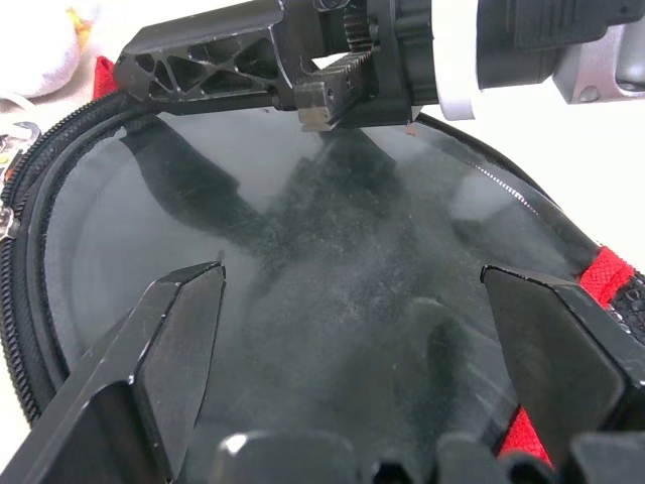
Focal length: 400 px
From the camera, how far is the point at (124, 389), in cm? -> 5.7cm
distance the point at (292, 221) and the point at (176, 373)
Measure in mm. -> 76mm
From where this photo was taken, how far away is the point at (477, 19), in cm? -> 9.4cm
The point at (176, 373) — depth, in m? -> 0.070m
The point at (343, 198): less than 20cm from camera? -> yep
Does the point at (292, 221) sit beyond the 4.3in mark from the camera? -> yep
